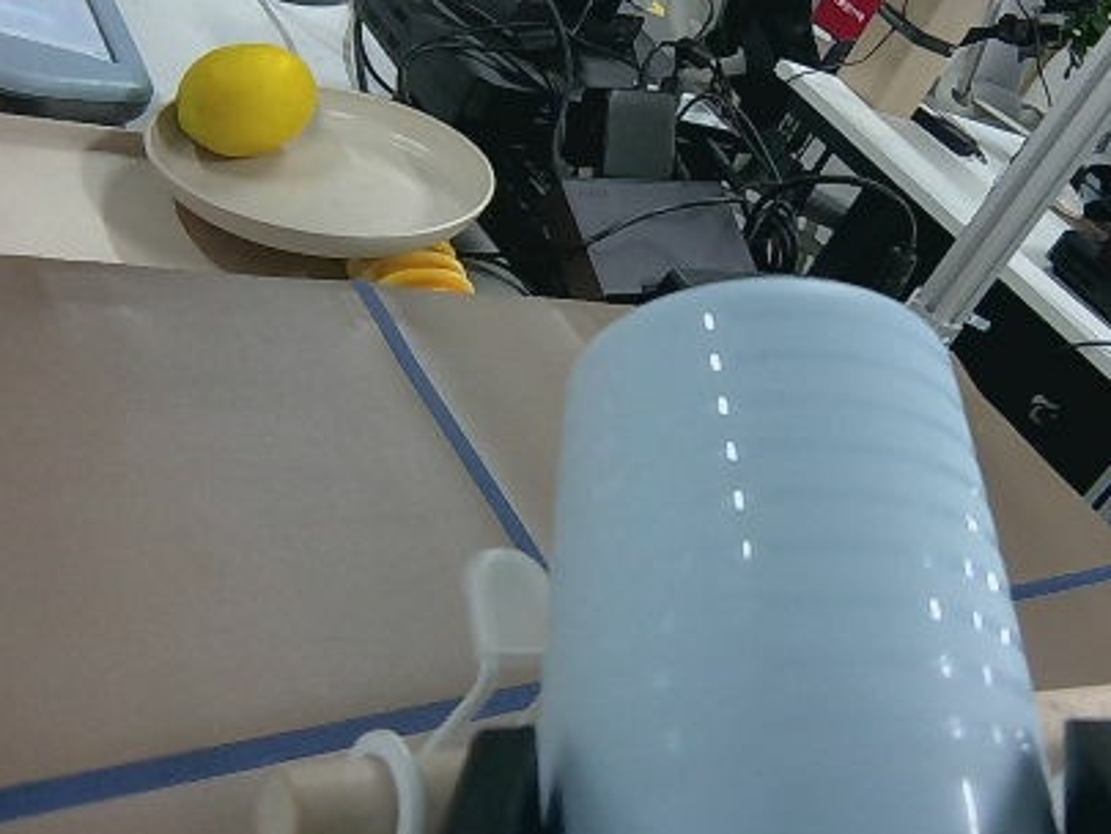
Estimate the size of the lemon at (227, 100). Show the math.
Actual span: about 7.8 cm
Opposite edges: (176, 100), (316, 100)
Span in pixels = 316 - 176 = 140 px
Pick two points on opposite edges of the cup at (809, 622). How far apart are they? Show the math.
Actual span: about 5.6 cm
Opposite edges: (552, 640), (1014, 609)
Span in pixels = sqrt((1014 - 552)^2 + (640 - 609)^2) = 463 px
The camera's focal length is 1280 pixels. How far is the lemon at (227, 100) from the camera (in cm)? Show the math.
Depth = focal length * actual span / span in pixels = 1280 * 7.8 / 140 = 71.3 cm
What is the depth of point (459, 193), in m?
0.773
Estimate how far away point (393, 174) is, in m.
0.793
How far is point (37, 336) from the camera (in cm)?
46.9
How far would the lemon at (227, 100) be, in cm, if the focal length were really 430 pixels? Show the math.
Depth = focal length * actual span / span in pixels = 430 * 7.8 / 140 = 24.0 cm
